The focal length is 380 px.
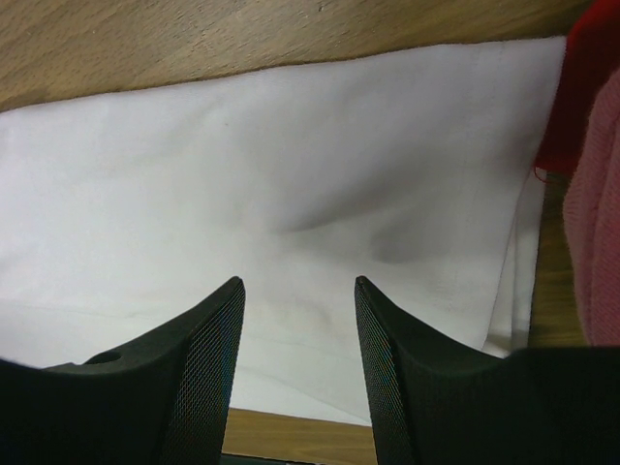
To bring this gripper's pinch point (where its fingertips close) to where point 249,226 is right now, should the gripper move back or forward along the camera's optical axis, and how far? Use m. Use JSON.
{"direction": "forward", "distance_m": 0.033}

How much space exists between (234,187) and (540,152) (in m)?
0.12

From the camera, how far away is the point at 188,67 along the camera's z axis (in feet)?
0.48

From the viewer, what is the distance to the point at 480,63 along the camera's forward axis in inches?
4.64

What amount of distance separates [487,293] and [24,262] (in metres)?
0.28

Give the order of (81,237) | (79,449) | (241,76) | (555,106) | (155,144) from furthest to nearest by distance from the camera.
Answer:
(81,237) > (155,144) > (241,76) > (555,106) > (79,449)

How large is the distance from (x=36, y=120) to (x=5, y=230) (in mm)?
103

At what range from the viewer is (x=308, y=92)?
13.8 cm

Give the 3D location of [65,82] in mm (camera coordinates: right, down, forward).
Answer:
(-108, -66, 165)

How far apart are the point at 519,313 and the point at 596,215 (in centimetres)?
11.0

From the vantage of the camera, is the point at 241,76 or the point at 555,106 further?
the point at 241,76

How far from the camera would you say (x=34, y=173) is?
19.9 centimetres

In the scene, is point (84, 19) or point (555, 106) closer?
point (555, 106)

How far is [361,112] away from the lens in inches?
5.39

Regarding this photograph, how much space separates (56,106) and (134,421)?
165 millimetres

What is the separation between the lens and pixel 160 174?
17.8cm

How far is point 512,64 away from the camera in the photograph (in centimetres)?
11.5

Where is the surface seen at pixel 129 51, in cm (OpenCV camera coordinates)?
(-7.2, -7.2, 14.9)

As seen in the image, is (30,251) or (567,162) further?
(30,251)

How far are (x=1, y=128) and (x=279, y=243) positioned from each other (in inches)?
5.92

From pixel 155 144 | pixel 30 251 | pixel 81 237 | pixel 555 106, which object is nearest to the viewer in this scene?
pixel 555 106

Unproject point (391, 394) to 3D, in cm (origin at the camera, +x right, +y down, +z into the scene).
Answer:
(1.7, 3.4, 8.0)

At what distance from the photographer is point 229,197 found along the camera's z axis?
175 mm

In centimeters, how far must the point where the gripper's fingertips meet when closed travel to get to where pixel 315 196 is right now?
3.9

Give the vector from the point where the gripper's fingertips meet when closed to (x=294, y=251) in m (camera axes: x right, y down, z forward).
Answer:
(-0.003, -0.012, 0.034)

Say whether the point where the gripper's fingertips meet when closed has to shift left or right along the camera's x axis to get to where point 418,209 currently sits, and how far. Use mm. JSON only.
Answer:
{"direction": "right", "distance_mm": 49}

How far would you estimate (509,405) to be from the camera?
38 mm
